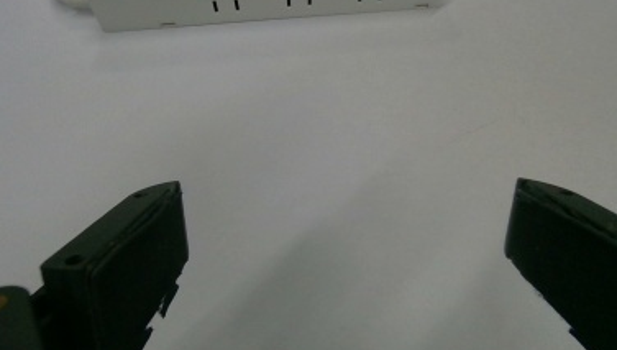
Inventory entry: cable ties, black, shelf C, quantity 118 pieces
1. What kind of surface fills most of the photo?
A plain, pale, smooth surface
2. Need depth of the point at (168, 76) from the camera. No need to be exact.
8 inches.
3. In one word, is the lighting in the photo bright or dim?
Dim
4. If I'm looking through this camera, how far away is the point at (151, 298)? No need to be exact.
3 inches.
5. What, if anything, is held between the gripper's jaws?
The gripper isn't holding anything.
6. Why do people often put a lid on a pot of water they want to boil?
A lid traps heat, so the water boils sooner.
7. I'd like the distance from the camera to the power strip @ (265, 0). No need to be exact.
8 inches.
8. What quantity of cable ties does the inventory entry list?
The entry lists 118 pieces.
